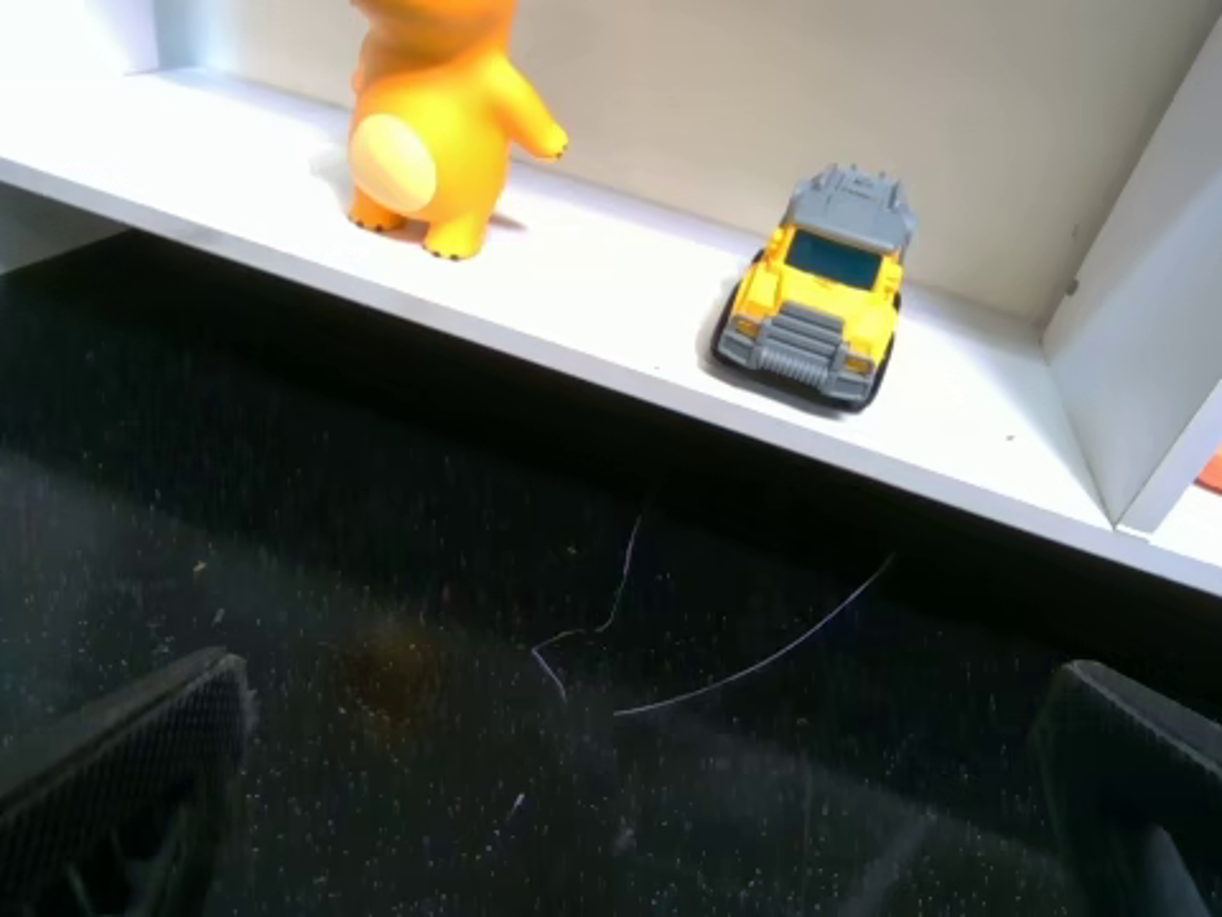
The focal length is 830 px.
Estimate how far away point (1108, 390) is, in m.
0.32
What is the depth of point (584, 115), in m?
0.45
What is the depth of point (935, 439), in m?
0.31
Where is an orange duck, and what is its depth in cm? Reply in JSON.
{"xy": [426, 128], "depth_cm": 31.4}
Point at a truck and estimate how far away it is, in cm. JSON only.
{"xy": [821, 281], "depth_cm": 29.5}
